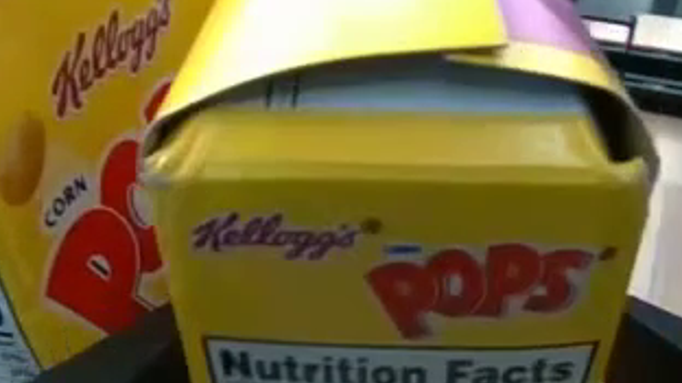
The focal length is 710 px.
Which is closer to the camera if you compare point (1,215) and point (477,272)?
point (477,272)

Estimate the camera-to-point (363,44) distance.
around 6.3 cm

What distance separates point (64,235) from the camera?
around 10.4 cm

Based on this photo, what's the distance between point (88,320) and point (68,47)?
around 4.2 cm

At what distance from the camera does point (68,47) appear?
around 10.0 cm

